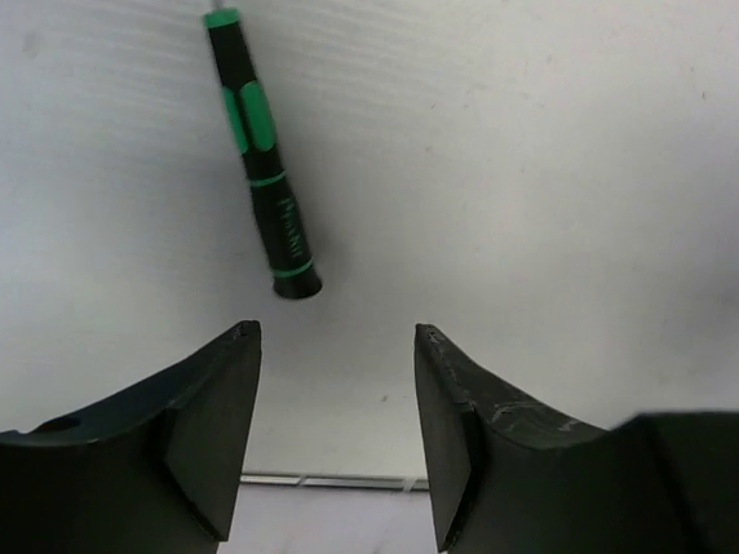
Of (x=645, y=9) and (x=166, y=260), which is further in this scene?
(x=166, y=260)

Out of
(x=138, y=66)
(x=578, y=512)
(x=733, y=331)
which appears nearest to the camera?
(x=578, y=512)

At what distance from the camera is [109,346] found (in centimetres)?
20.8

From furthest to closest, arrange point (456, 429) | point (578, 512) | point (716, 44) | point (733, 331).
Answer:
point (733, 331)
point (716, 44)
point (456, 429)
point (578, 512)

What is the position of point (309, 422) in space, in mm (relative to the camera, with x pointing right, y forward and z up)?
(-31, 258, -74)

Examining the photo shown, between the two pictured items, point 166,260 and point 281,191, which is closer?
point 281,191

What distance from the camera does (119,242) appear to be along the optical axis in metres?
0.181

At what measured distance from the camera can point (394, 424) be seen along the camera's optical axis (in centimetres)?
26.9

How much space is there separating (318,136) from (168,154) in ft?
0.163

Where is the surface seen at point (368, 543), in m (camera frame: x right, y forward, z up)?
(-0.001, 0.338, -0.178)

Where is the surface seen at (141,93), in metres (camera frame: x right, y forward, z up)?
(-0.070, 0.152, 0.056)

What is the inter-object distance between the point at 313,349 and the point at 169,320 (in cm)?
6.2

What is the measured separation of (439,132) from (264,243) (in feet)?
0.237

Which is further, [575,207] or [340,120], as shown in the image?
[575,207]

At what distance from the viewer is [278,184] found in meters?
0.165

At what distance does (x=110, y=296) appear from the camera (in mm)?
194

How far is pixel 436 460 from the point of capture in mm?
107

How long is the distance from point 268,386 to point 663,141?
0.193 meters

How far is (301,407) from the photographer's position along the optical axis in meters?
0.250

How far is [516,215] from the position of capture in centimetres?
20.1

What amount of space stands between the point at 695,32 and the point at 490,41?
0.070 metres

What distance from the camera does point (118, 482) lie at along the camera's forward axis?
0.061 meters

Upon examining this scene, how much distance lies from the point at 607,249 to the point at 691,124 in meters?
0.056
